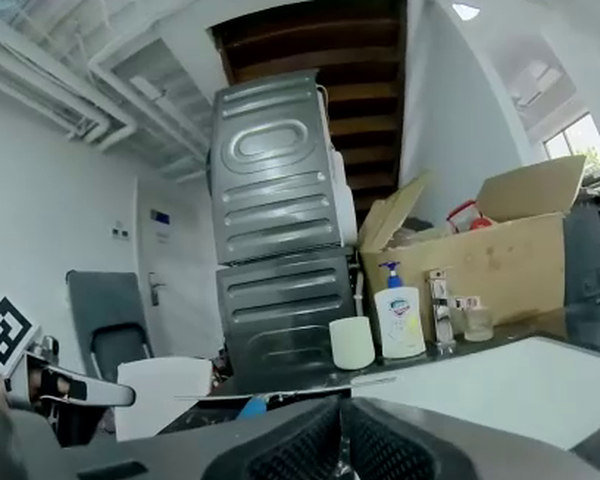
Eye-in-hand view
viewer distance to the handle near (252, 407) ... 245 millimeters
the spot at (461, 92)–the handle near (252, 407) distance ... 1713 millimeters
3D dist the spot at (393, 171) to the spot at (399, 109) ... 622 millimeters
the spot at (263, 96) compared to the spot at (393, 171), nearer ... The spot at (263, 96)
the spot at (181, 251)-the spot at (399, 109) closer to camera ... The spot at (399, 109)
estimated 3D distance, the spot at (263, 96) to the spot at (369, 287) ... 959 millimeters
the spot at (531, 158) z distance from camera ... 666 millimeters
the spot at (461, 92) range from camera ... 1041 millimeters
